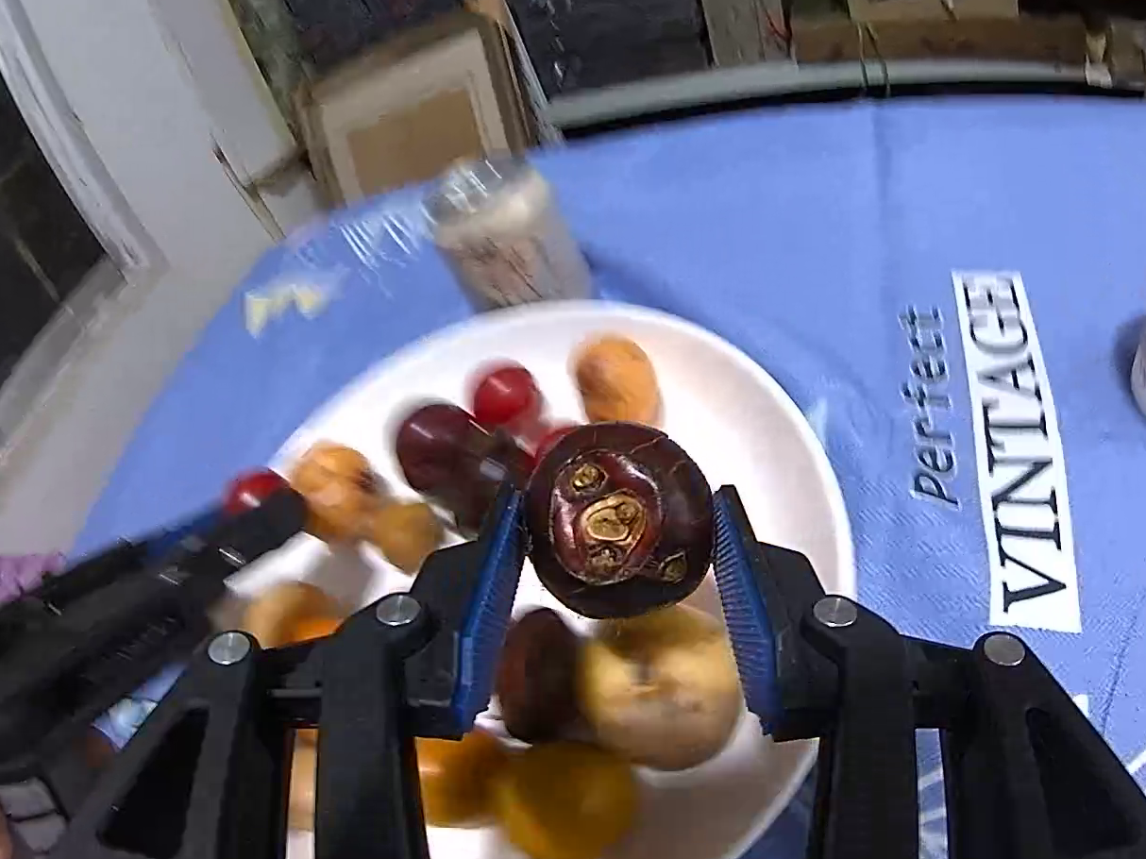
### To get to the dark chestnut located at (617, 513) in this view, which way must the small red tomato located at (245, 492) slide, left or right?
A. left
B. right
B. right

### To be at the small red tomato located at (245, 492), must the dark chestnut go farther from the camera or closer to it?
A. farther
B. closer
A. farther

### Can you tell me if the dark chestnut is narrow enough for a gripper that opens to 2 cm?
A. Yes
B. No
B. No

